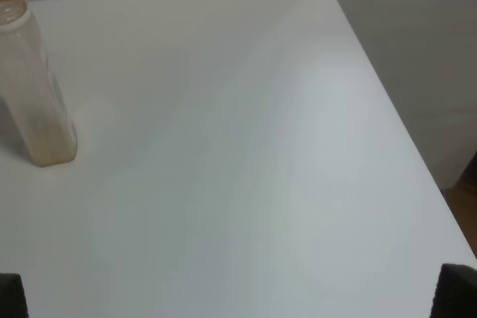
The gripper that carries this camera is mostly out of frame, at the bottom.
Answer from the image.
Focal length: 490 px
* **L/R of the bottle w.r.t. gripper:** left
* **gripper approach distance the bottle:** 30 centimeters
